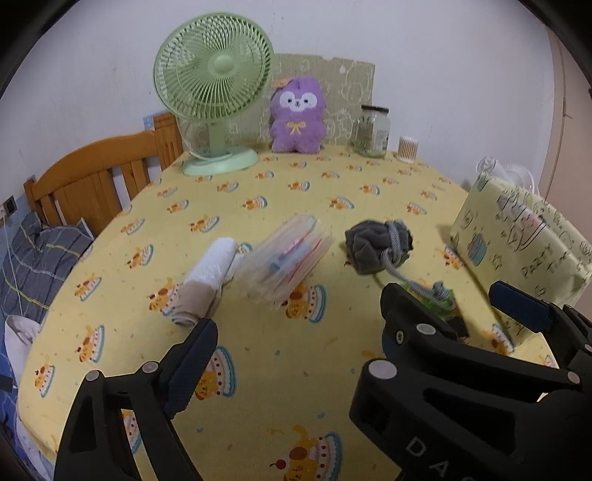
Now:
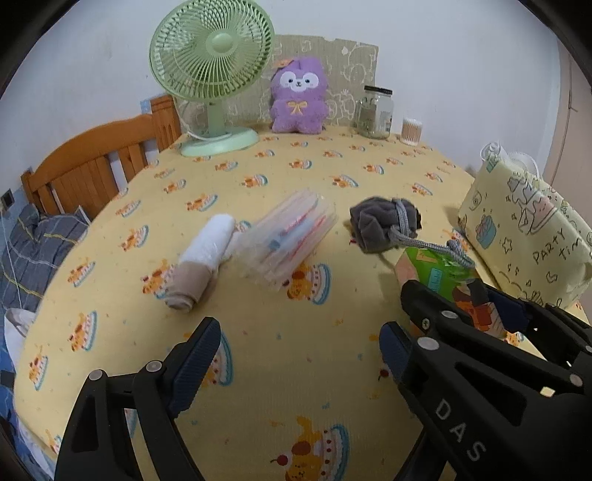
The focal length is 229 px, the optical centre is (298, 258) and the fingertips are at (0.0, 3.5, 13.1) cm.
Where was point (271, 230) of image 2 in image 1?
[271, 253]
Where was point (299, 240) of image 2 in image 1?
[297, 262]
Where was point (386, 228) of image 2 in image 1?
[379, 251]
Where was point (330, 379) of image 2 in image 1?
[325, 391]
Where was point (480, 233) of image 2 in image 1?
[471, 250]
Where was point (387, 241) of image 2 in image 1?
[379, 263]
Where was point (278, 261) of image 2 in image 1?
[277, 282]
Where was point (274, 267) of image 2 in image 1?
[274, 288]
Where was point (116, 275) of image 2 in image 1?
[123, 291]
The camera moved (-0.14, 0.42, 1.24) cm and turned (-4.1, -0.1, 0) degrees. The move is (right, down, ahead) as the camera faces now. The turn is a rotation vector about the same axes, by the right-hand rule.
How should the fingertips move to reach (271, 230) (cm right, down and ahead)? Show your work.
In image 1: (271, 253)
Lens distortion: small
Without the rotation = (271, 253) rotated by (4.1, 0.1, 0) degrees = (271, 237)
Shift in y = 237 - 230 = 7 px, too small to triangulate
Estimated depth ≈ 17.2 cm
Right of the camera = (x - centre x) × depth / focal length = (271 - 298) × 17.2 / 229 = -2.0 cm
Down from the camera = (y - centre y) × depth / focal length = (230 - 258) × 17.2 / 229 = -2.1 cm
Offset = (right, down, depth) - fingertips = (-2.0, -2.1, 17.2) - (0.0, 3.5, 13.1) = (-2.0, -5.6, 4.1) cm
Between the fingers? no
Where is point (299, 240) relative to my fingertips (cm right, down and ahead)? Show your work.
In image 1: (297, 262)
Lens distortion: small
Without the rotation = (297, 262) rotated by (4.1, 0.1, 0) degrees = (297, 246)
Shift in y = 246 - 240 = 6 px, too small to triangulate
Estimated depth ≈ 17.4 cm
Right of the camera = (x - centre x) × depth / focal length = (299 - 298) × 17.4 / 229 = 0.1 cm
Down from the camera = (y - centre y) × depth / focal length = (240 - 258) × 17.4 / 229 = -1.4 cm
Offset = (right, down, depth) - fingertips = (0.1, -1.4, 17.4) - (0.0, 3.5, 13.1) = (0.1, -4.9, 4.3) cm
Between the fingers? no
